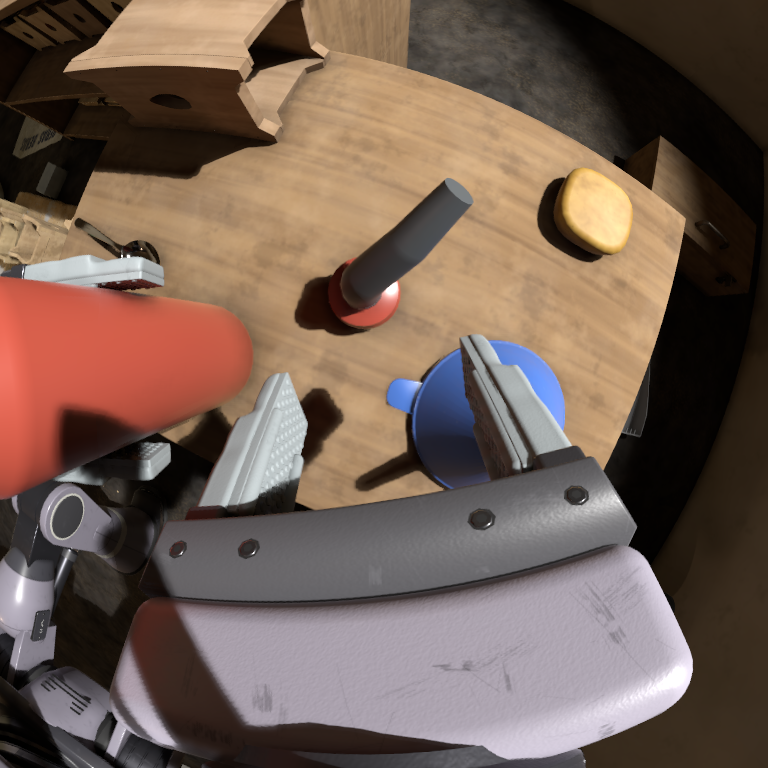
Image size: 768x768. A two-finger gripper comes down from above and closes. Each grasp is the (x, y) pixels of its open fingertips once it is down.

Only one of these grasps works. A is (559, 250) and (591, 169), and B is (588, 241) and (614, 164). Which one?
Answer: A

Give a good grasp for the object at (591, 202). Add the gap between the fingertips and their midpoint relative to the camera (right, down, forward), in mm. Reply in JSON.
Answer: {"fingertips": [[542, 188], [629, 242]], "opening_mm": 84, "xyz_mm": [157, -129, 231]}

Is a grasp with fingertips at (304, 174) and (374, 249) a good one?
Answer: No

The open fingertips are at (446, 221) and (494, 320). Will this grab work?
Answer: No

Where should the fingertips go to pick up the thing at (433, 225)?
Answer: [[368, 206], [444, 290]]

